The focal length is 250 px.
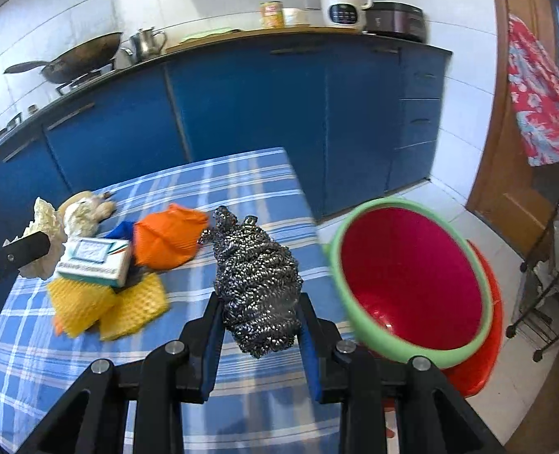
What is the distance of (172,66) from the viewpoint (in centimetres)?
51.3

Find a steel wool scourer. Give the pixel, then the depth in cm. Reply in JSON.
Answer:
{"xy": [258, 279], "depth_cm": 11.0}

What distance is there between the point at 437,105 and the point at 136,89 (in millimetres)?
1306

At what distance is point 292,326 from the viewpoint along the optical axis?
0.105 meters

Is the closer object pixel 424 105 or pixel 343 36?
pixel 343 36

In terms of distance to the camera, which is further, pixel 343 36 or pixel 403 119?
pixel 403 119

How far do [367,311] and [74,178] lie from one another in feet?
2.725

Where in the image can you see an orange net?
(167, 242)

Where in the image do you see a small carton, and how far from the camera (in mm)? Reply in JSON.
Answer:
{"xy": [95, 265], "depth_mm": 215}

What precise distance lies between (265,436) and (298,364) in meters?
0.069

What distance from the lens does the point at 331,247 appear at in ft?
0.958

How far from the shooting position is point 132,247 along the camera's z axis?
27.0 centimetres

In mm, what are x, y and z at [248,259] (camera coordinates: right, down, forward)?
(-14, 15, 115)

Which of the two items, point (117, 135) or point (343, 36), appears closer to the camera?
point (117, 135)

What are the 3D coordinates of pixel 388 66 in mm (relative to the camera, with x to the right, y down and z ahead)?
(430, -614, 767)

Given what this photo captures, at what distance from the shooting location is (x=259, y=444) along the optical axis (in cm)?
13.9

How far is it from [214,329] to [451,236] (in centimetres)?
38.1

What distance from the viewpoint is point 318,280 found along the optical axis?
0.255m

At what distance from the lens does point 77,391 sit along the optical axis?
0.044 metres

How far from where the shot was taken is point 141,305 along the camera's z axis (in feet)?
0.752
